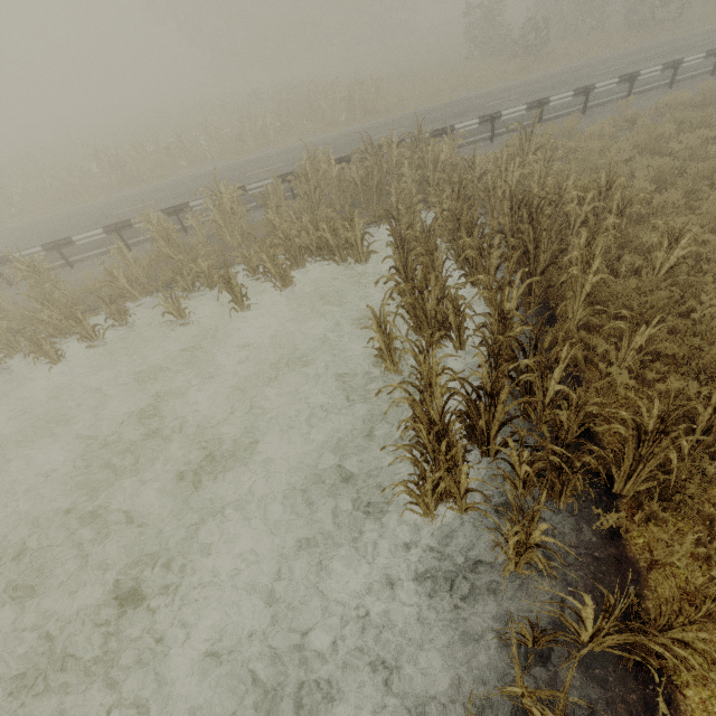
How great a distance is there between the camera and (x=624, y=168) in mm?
9742

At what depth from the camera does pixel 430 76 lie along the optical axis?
25.3m

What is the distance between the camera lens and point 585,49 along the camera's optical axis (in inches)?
893

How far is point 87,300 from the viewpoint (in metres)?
10.6

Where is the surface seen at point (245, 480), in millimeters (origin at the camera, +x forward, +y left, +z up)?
(6125, 1924, -2096)

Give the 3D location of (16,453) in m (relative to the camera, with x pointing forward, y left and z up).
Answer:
(7.66, 7.32, -2.05)

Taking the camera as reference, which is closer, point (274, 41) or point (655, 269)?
point (655, 269)

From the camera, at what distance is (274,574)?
4.89m

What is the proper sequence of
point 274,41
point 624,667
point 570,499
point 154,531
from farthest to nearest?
point 274,41
point 154,531
point 570,499
point 624,667

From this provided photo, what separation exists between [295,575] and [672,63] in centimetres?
2209

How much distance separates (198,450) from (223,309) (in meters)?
4.75

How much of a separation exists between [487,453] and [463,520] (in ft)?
3.16

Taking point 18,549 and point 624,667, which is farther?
point 18,549

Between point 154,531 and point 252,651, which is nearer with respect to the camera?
point 252,651

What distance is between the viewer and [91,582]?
5.44 meters

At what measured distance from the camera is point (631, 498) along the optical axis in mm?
4395

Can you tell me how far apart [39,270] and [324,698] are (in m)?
11.6

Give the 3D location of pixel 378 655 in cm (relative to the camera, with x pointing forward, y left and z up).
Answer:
(397, -23, -329)

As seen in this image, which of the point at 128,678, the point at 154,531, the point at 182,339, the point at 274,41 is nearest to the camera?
the point at 128,678

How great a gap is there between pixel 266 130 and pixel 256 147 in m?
1.64

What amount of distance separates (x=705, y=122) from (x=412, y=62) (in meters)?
29.9

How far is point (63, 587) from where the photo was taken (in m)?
5.45
